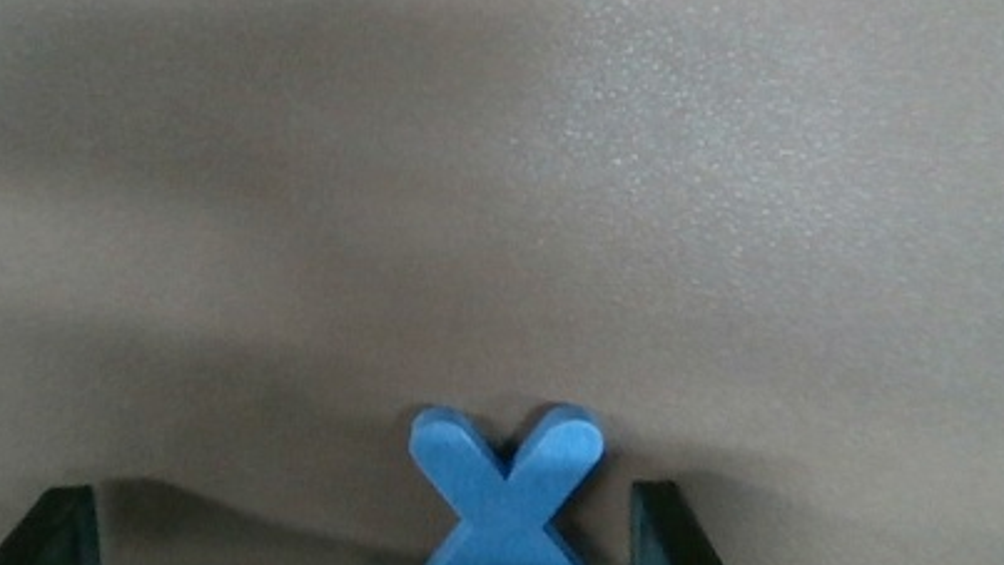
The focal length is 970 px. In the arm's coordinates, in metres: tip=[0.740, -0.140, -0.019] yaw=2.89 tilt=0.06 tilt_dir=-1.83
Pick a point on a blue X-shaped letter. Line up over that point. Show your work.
Blue X-shaped letter: pixel (502, 508)
Where the gripper would land: (365, 503)
Error right in the image ~ 0.022 m
Error up in the image ~ 0.008 m
Image right, in the arm's axes = (cos(yaw), sin(yaw)) = (cos(2.89), sin(2.89)) = (-0.969, 0.249)
Image up, in the arm's axes = (-sin(yaw), cos(yaw)) = (-0.249, -0.969)
Move = error right * image right + error up * image up = 0.022 * (-0.969, 0.249) + 0.008 * (-0.249, -0.969) = (-0.023, -0.002) m
Goal = tip + move = (0.740, -0.140) + (-0.023, -0.002) = (0.717, -0.142) m
Length of the move = sqrt((-0.023)**2 + (-0.002)**2) = 0.023 m
Lined up to begin with (within 0.02 m)? 0.023 >= 0.02, so no
